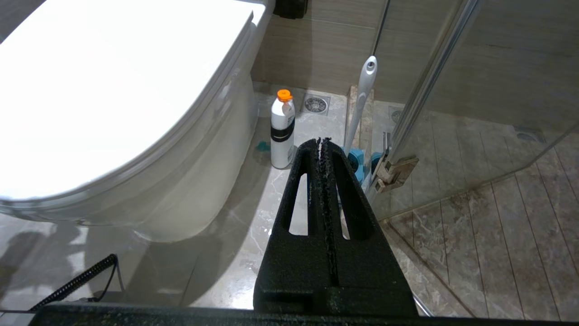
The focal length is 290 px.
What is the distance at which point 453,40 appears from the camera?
0.311 m

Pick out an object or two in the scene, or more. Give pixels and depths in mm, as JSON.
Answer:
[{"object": "orange cap", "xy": [283, 95], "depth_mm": 681}]

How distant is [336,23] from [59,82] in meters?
0.710

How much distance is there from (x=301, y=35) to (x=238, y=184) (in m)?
0.498

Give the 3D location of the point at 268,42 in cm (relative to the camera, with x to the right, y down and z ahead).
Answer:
(-7.4, -38.9, 93.5)

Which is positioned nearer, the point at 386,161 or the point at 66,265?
the point at 386,161

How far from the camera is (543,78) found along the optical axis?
439 millimetres

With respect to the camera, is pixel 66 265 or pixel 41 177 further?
pixel 66 265

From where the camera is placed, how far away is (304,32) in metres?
0.896

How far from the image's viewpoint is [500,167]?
73.7 cm

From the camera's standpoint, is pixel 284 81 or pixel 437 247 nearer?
pixel 437 247

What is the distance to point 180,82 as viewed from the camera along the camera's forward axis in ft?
1.440

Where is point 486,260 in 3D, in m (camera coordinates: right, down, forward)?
(0.484, 0.240, 0.714)

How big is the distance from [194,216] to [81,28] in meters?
0.419

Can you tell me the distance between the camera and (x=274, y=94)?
1027 millimetres

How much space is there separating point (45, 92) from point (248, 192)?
49.4 centimetres

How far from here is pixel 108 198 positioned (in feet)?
1.236

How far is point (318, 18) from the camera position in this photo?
33.67 inches
